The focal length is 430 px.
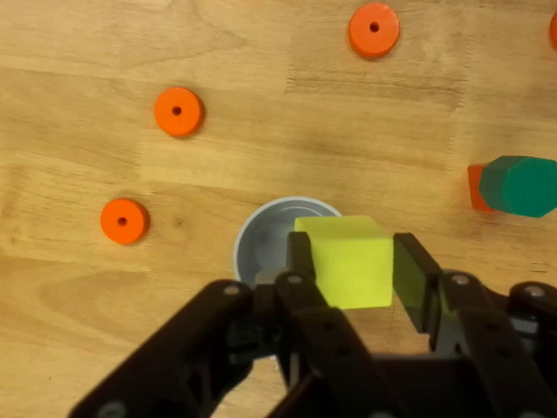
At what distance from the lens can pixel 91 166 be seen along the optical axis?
0.342 m

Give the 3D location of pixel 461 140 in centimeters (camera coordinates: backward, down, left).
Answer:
(-32.7, -5.2, -14.0)

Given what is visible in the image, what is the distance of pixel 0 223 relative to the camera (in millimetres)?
352

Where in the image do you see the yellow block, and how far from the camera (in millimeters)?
[355,273], 167 millimeters

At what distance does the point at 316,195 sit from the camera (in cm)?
33.8

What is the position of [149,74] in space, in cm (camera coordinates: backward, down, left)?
(-33.1, -10.5, 10.1)

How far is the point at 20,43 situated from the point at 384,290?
0.336m

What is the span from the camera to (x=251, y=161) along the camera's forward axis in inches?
13.23

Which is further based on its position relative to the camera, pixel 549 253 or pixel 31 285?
pixel 31 285

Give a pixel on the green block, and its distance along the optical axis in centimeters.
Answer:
[534, 187], 26.3 centimeters

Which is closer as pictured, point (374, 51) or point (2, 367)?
point (374, 51)

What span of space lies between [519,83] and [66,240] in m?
0.376

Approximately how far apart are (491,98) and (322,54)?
131mm

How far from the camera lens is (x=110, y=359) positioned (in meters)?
0.362

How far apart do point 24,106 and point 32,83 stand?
0.064 ft

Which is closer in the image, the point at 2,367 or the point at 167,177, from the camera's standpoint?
the point at 167,177

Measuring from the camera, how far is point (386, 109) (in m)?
0.327

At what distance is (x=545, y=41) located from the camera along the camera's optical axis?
316mm

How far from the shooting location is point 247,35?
0.325 m
